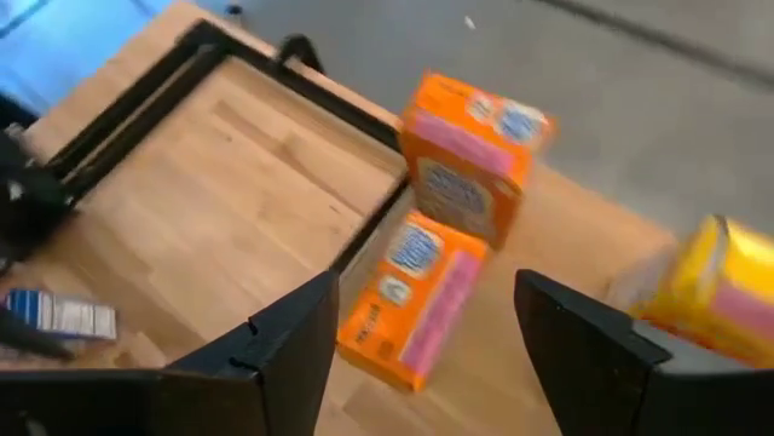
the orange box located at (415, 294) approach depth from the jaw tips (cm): 4.8
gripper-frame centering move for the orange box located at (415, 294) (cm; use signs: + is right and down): -0.2, 3.2
